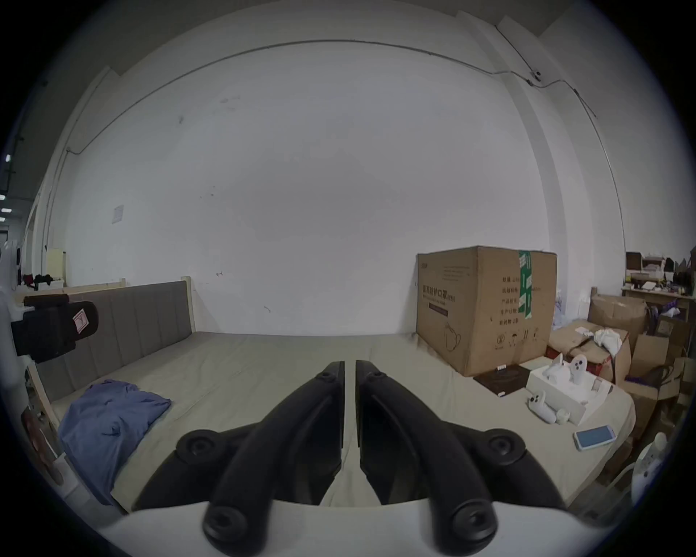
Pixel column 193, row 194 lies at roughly 1.12 meters from the camera.
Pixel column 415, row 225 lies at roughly 1.21 meters from the camera.
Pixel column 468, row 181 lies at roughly 1.20 meters from the camera.
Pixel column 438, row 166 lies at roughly 1.19 meters from the camera.
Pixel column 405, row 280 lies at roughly 1.23 meters from the camera.
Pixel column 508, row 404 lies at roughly 0.42 meters from the camera.
